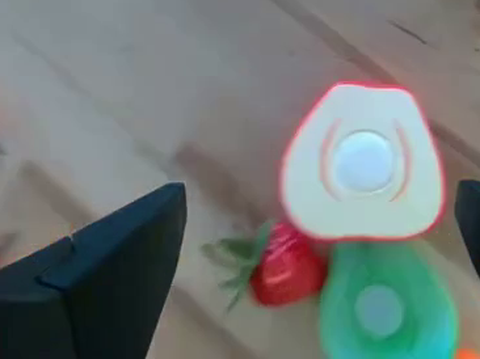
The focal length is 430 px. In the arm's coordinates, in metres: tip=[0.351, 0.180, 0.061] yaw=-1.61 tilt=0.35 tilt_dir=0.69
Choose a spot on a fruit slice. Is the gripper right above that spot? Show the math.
Fruit slice: pixel (361, 170)
Going straight down, the gripper lands at: (345, 167)
Offset right in the image ≈ 0.005 m
Offset up in the image ≈ -0.001 m
Image right, in the arm's axes = (cos(yaw), sin(yaw)) = (cos(-1.61), sin(-1.61)) = (-0.039, -0.999)
Image up, in the arm's axes = (-sin(yaw), cos(yaw)) = (0.999, -0.039)
Move = offset right × image right + offset up × image up = 0.005 × (-0.039, -0.999) + (-0.001) × (0.999, -0.039) = (-0.001, -0.005) m
Target = tip + move = (0.351, 0.180) + (-0.001, -0.005) = (0.350, 0.175) m
Length of the move = √((-0.001)² + (-0.005)²) = 0.005 m
Lined up (within 0.02 m)? 0.005 < 0.02, so yes
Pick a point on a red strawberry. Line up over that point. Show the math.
Red strawberry: pixel (276, 261)
Going straight down, the gripper lands at: (345, 167)
Offset right in the image ≈ -0.026 m
Offset up in the image ≈ -0.037 m
Image right, in the arm's axes = (cos(yaw), sin(yaw)) = (cos(-1.61), sin(-1.61)) = (-0.039, -0.999)
Image up, in the arm's axes = (-sin(yaw), cos(yaw)) = (0.999, -0.039)
Move = offset right × image right + offset up × image up = -0.026 × (-0.039, -0.999) + (-0.037) × (0.999, -0.039) = (-0.036, 0.027) m
Target = tip + move = (0.351, 0.180) + (-0.036, 0.027) = (0.315, 0.207) m
Length of the move = √((-0.036)² + 0.027²) = 0.045 m
Lined up before moving (within 0.02 m)? 0.045 ≥ 0.02, so no
